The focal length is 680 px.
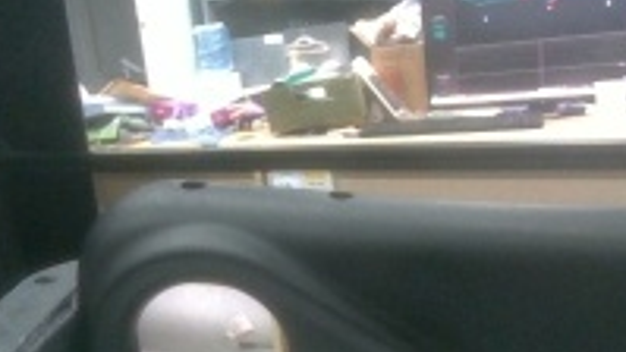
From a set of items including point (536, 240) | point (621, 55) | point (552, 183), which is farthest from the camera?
point (621, 55)

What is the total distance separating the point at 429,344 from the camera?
79 millimetres

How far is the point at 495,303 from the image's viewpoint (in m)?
0.078

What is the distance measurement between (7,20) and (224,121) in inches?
29.24

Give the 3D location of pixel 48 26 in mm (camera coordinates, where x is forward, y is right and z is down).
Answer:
(1412, -529, -295)

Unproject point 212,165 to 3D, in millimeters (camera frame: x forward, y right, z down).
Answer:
(1298, -188, -18)

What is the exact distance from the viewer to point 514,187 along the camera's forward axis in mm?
1529

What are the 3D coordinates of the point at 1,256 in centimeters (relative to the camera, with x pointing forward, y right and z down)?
(150.5, -68.8, 17.9)

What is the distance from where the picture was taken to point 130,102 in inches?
86.55

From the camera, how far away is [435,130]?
1.695 meters

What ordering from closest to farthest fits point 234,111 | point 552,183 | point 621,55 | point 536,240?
point 536,240, point 552,183, point 621,55, point 234,111

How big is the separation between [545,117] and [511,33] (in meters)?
0.260

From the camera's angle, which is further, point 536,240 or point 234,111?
point 234,111

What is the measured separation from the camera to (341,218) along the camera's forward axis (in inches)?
3.15

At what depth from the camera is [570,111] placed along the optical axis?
1654mm

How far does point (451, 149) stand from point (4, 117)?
958 millimetres

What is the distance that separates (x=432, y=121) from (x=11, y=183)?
3.329ft

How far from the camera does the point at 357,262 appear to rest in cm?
7.9

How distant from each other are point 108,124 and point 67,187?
603mm

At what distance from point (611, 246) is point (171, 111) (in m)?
2.194

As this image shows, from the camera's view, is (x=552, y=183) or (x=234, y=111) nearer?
(x=552, y=183)

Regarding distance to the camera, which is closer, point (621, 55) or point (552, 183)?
point (552, 183)

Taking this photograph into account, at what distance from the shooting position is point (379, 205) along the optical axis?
0.081m
